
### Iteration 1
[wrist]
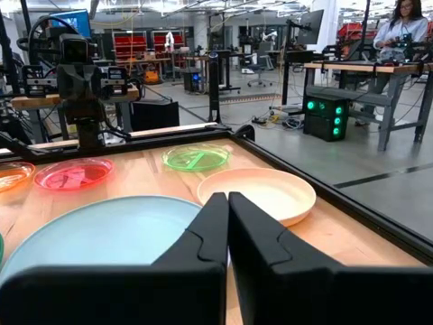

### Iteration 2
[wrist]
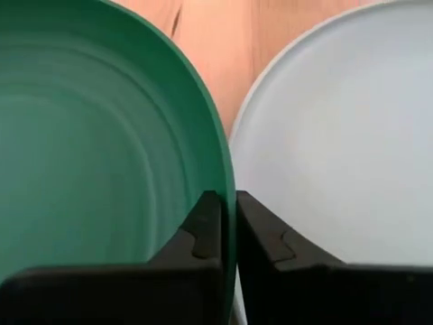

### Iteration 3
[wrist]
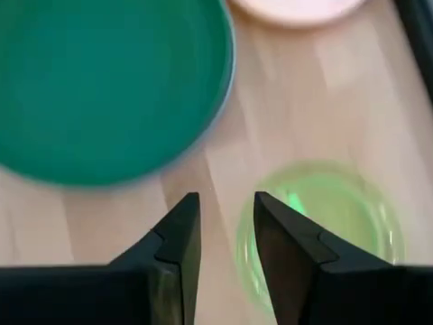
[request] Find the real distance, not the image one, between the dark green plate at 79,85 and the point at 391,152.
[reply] 1.0 ft.
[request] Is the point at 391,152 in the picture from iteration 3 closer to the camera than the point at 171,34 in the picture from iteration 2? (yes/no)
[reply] No.
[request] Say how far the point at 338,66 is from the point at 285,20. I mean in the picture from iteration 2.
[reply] 0.2 ft.
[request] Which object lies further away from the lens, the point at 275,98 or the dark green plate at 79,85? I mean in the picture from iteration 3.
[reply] The point at 275,98.
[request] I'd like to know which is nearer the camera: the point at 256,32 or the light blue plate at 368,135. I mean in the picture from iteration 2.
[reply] The light blue plate at 368,135.
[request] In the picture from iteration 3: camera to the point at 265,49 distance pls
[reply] 1.0 ft.
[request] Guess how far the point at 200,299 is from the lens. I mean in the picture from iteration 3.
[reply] 0.9 ft.
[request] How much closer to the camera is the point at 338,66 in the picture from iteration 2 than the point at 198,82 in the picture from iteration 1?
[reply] 16.7 ft.
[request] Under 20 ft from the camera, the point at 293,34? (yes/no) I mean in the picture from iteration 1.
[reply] Yes.
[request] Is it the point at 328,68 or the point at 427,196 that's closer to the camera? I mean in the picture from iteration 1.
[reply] The point at 427,196.
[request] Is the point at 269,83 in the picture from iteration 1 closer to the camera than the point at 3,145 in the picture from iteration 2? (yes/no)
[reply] No.
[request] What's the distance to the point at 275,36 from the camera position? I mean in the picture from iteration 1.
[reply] 16.7 ft.
